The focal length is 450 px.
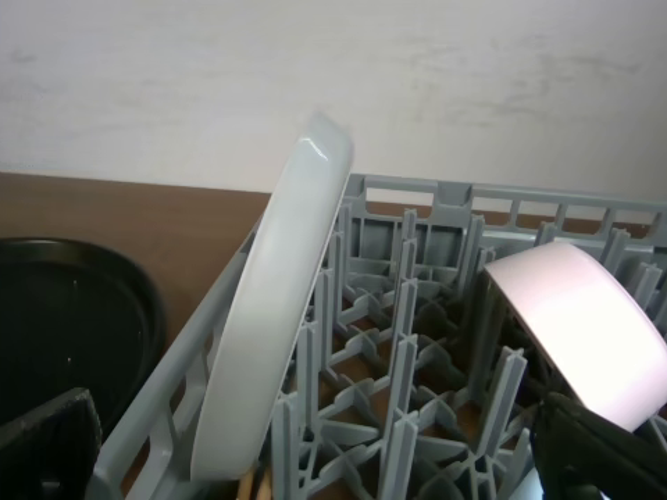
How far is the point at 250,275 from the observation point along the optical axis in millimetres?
139

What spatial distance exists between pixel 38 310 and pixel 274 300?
35.7cm

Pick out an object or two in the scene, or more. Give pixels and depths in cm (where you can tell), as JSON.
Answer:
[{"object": "rack pegs", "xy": [425, 346]}, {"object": "plate", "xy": [271, 290], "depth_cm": 13.9}]

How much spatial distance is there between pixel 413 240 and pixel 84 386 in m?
0.271

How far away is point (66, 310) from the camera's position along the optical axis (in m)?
0.393

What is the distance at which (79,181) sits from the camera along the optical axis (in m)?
0.668

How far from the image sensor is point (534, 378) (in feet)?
1.097

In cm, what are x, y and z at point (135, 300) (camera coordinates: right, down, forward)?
(-17.3, 4.4, 38.4)

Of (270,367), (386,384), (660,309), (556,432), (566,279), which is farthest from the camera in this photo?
(660,309)

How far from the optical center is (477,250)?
0.414 meters

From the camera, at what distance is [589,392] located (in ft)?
0.719

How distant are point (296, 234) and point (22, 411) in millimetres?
280

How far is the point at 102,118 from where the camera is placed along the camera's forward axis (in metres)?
0.630

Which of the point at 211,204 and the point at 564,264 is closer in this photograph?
the point at 564,264

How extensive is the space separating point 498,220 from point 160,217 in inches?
17.23

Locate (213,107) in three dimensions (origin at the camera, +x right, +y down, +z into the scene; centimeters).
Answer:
(-16.4, -19.4, 60.4)

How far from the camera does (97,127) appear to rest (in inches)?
25.07

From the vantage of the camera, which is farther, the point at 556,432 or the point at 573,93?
the point at 573,93
